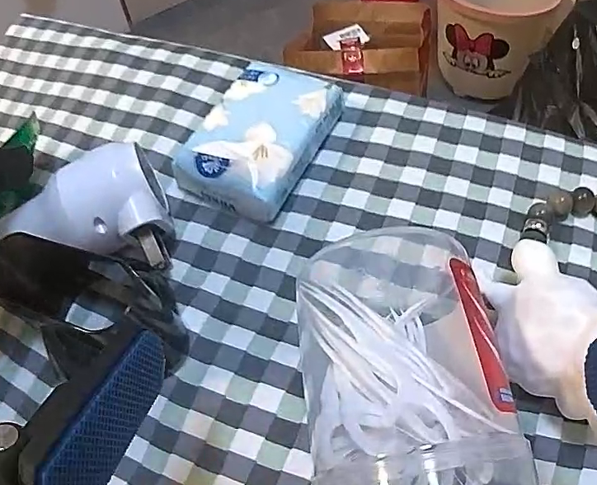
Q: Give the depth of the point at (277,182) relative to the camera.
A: Approx. 213 millimetres.
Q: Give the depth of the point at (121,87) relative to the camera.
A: Approx. 273 millimetres.
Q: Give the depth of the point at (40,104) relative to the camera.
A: Approx. 284 millimetres.
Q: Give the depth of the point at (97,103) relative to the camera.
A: Approx. 272 millimetres.
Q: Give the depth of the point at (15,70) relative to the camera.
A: Approx. 300 millimetres.
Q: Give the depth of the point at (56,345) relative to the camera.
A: Approx. 179 millimetres.
